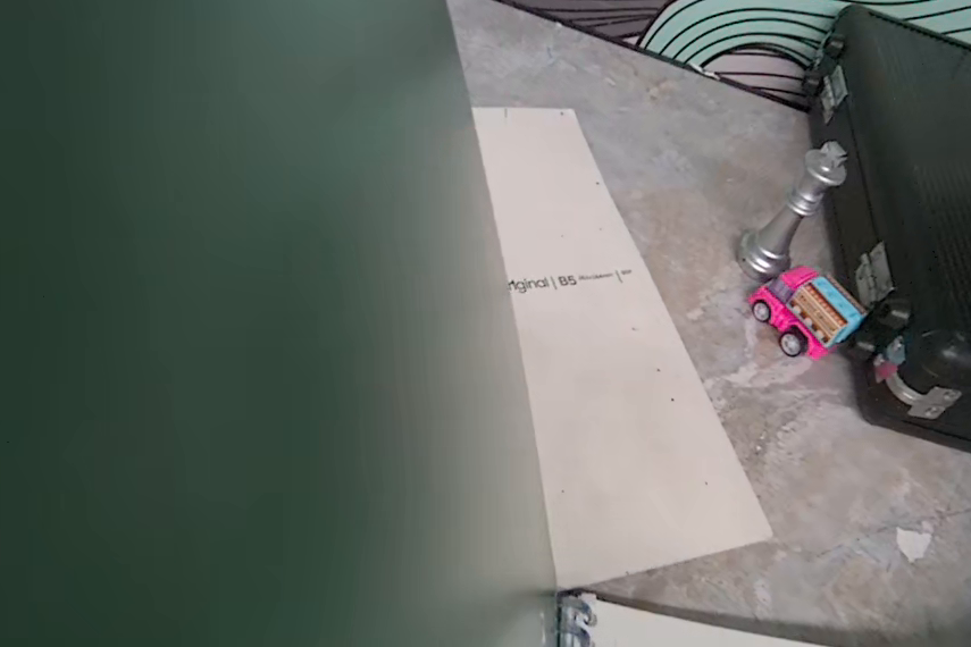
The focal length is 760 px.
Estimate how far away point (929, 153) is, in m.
0.43
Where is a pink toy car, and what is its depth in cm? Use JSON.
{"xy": [805, 307], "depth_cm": 38.6}
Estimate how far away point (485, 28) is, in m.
0.50
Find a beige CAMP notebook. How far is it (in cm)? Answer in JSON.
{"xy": [646, 487], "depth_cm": 32.9}
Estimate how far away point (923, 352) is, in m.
0.35
